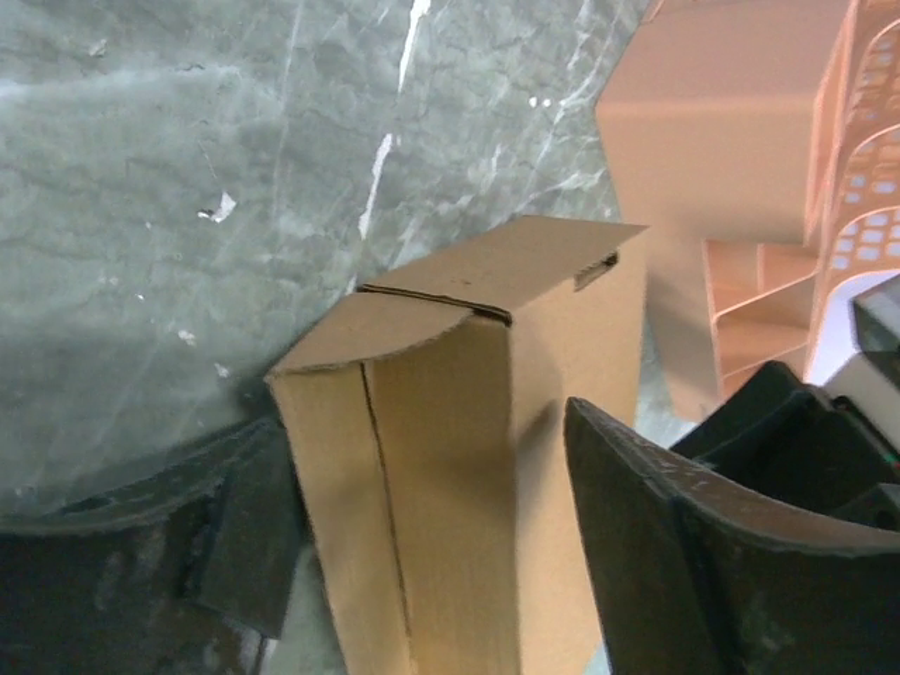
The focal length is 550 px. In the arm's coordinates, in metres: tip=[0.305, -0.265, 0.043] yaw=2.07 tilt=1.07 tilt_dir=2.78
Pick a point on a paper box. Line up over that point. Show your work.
Paper box: at (464, 466)
Where the gripper would land: (453, 410)
Error right in the image ≈ -0.004 m
Error up in the image ≈ -0.013 m
Image right, in the arm's axes = (cos(yaw), sin(yaw)) = (cos(2.07), sin(2.07)) = (-0.479, 0.878)
Image up, in the arm's axes = (-sin(yaw), cos(yaw)) = (-0.878, -0.479)
Move = error right × image right + error up × image up = -0.004 × (-0.479, 0.878) + (-0.013) × (-0.878, -0.479) = (0.013, 0.003) m
Goal = tip + move = (0.305, -0.265) + (0.013, 0.003) = (0.318, -0.262) m
Distance to move = √(0.013² + 0.003²) = 0.013 m
Lined up before the move (within 0.02 m)? 0.013 < 0.02, so yes
